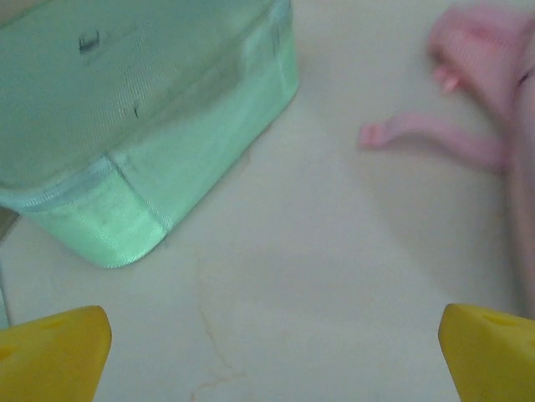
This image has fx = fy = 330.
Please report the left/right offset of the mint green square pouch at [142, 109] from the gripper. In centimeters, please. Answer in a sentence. Centering the tool tip on the mint green square pouch at [142, 109] calls for a sideways translation of 7.7 centimetres to the left.
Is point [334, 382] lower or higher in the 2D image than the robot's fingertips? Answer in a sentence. In the 2D image, point [334, 382] appears lower than the robot's fingertips.
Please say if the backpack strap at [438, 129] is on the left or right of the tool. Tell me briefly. The backpack strap at [438, 129] lies to the gripper's right.
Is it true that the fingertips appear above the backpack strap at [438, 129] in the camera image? No.
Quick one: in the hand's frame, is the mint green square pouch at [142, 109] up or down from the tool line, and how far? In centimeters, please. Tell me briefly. The gripper should go 3.4 centimetres up.
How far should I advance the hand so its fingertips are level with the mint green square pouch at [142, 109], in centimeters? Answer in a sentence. The gripper's remaining advance to be level with the mint green square pouch at [142, 109] is 12.6 centimetres.
